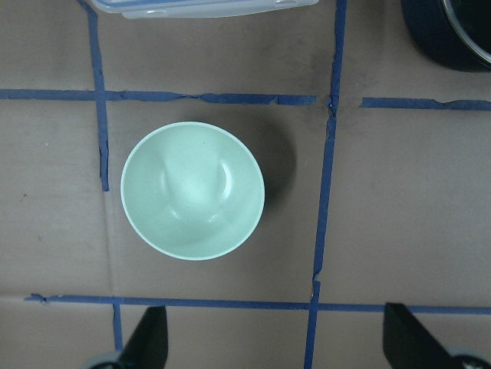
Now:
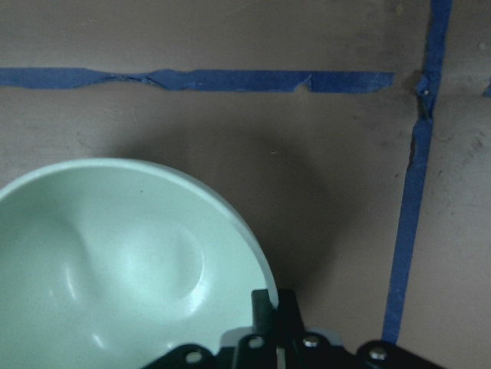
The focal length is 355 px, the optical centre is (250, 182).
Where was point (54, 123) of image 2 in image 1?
[154, 117]
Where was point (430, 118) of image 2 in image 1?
[334, 117]
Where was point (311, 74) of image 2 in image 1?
[277, 96]
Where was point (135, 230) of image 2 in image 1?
[192, 170]
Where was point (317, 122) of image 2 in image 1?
[280, 119]
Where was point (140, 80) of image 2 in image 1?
[197, 98]
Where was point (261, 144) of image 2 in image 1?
[254, 129]
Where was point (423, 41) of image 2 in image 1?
[329, 81]
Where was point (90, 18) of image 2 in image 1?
[175, 69]
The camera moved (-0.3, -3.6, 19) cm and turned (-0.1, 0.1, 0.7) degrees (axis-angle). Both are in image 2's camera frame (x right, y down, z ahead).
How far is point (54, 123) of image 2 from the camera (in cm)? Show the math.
In image 1: (154, 117)
Lens distortion: small
Without the rotation = (154, 117) rotated by (0.1, -0.1, -0.7) degrees = (153, 118)
Shift in x = 153 - 54 = 99 px
Pixels from centre = 153 - 250 = -97 px
Depth = (focal length * move right - pixels from centre * move ahead) / shift = (355 * (-0.3) - (-97) * 19) / 99 = (-106.5 - (-1843)) / 99 = 1736.5 / 99 = 17.5 cm
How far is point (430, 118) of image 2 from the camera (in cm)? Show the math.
In image 1: (334, 117)
Lens distortion: small
Without the rotation = (334, 117) rotated by (0.1, -0.1, -0.7) degrees = (333, 115)
Shift in x = 333 - 430 = -97 px
Pixels from centre = 333 - 250 = 83 px
Depth = (focal length * move right - pixels from centre * move ahead) / shift = (355 * (-0.3) - 83 * 19) / (-97) = (-106.5 - 1577) / (-97) = -1683.5 / (-97) = 17.4 cm
